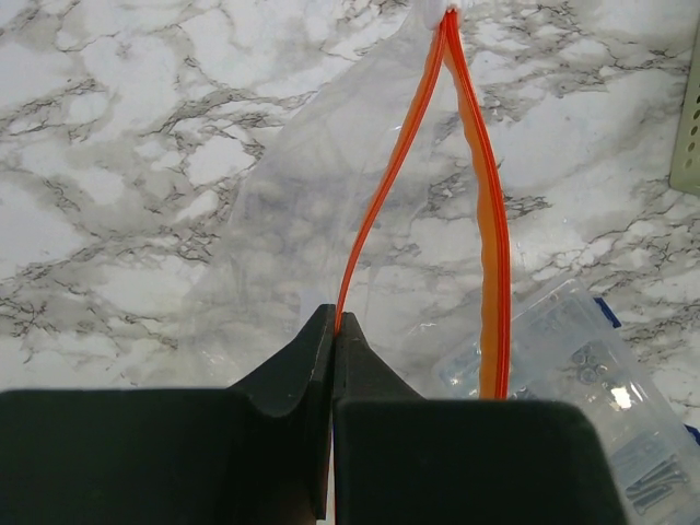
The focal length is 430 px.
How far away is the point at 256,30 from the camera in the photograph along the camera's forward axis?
38.5 centimetres

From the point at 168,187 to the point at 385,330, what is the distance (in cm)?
22.3

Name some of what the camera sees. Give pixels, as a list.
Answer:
- strip (488, 240)
- clear zip-top bag (273, 220)

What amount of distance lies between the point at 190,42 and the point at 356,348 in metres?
0.39

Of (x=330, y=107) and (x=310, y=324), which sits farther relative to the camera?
(x=330, y=107)

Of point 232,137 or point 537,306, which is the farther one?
point 232,137

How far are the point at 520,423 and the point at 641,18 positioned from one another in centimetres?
50.5

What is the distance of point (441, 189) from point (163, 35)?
28.6 centimetres

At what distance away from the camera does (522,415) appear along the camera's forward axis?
0.03m

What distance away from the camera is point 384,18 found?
0.39 meters

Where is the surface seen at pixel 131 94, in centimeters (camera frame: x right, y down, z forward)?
(-19.6, -15.4, 37.7)

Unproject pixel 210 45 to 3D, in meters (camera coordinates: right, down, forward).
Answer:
(-0.128, -0.200, 0.383)

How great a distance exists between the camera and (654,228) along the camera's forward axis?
373 millimetres

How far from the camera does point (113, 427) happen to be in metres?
0.03

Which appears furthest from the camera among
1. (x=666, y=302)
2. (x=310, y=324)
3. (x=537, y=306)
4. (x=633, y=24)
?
(x=633, y=24)

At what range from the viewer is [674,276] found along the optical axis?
0.37m

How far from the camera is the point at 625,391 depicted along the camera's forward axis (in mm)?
342

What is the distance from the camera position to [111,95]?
376 millimetres
